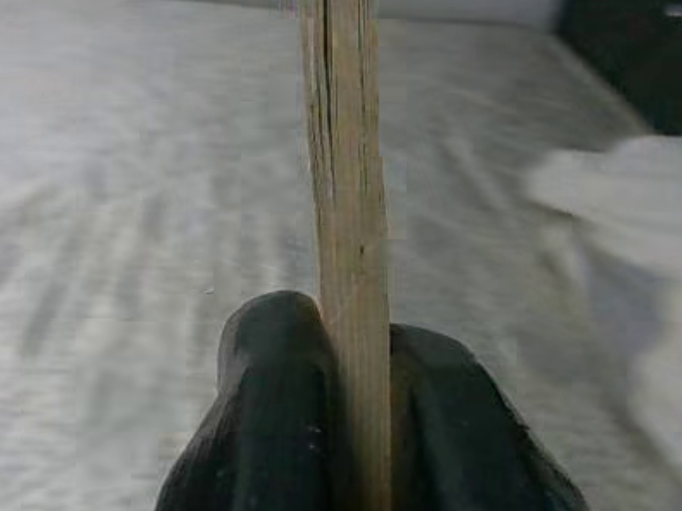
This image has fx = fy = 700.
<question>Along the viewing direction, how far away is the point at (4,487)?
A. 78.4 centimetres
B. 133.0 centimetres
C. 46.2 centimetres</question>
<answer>C. 46.2 centimetres</answer>
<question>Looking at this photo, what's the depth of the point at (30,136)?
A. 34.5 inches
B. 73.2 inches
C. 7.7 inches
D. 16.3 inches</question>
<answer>A. 34.5 inches</answer>
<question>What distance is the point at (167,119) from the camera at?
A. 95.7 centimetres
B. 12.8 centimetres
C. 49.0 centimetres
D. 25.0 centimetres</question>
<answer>A. 95.7 centimetres</answer>
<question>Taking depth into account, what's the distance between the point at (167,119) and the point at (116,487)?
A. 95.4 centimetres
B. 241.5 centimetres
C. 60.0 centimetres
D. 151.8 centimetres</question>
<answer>C. 60.0 centimetres</answer>
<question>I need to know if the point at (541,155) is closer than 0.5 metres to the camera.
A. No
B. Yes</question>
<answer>A. No</answer>
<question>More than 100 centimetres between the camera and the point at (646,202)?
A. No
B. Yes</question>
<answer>A. No</answer>
